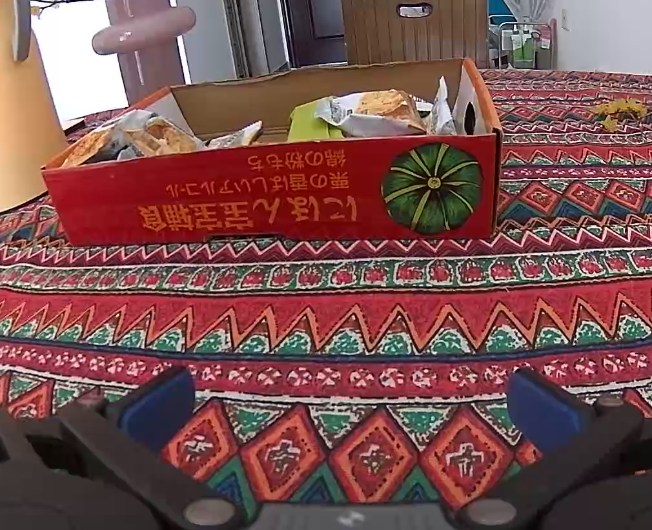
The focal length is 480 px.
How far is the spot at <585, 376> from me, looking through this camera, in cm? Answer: 18.2 centimetres
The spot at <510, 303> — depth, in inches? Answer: 9.1 inches
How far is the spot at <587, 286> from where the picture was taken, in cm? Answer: 23.1 centimetres
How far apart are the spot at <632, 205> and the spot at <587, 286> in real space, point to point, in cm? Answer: 11.3 centimetres
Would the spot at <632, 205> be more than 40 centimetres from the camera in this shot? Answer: Nope
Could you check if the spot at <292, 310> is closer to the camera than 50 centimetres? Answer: Yep
